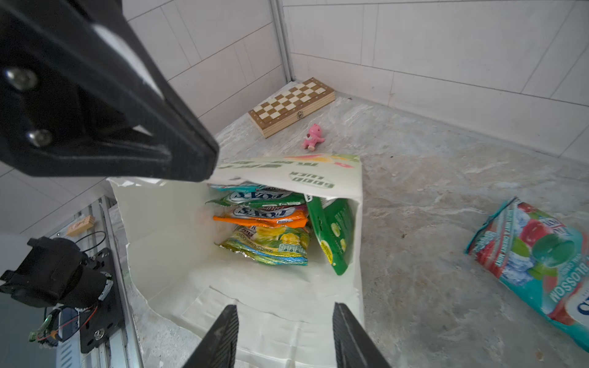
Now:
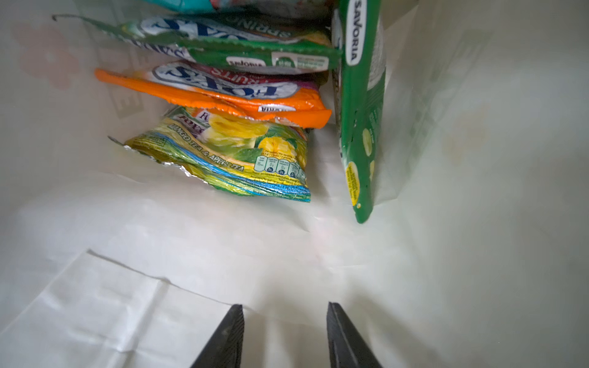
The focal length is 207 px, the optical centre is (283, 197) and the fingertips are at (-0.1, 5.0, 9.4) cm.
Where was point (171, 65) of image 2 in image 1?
[240, 208]
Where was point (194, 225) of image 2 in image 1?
[248, 278]
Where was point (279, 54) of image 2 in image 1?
[281, 202]
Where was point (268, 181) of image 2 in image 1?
[284, 255]
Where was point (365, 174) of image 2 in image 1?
[336, 246]
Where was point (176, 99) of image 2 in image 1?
[242, 223]
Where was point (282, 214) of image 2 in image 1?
[294, 274]
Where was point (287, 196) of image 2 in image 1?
[295, 263]
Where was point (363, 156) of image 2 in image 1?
[332, 237]
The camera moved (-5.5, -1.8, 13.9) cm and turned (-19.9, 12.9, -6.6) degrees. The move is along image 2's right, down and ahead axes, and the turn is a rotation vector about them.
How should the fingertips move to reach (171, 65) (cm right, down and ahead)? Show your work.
In image 1: (240, 208)
Lens distortion: small, but non-square pixels can throw off triangulation
Estimated depth ≈ 14.2 cm
Right of the camera ≈ -7.7 cm
Down from the camera ≈ -8.5 cm
From the fingertips = (right, down, depth) - fingertips = (-7.7, -8.5, 14.2) - (-0.1, 5.0, 9.4) = (-7.6, -13.5, 4.8) cm
If I closed now, would that point be between the fingertips? no
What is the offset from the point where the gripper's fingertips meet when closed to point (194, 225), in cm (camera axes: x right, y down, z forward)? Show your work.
In image 1: (248, 278)
Lens distortion: small, but non-square pixels can throw off triangulation
Estimated depth ≈ 12.9 cm
Right of the camera ≈ -5.5 cm
Down from the camera ≈ 1.6 cm
From the fingertips = (right, down, depth) - fingertips = (-5.5, 1.6, 12.9) - (-0.1, 5.0, 9.4) = (-5.4, -3.4, 3.5) cm
If I closed now, would that point be between the fingertips? no
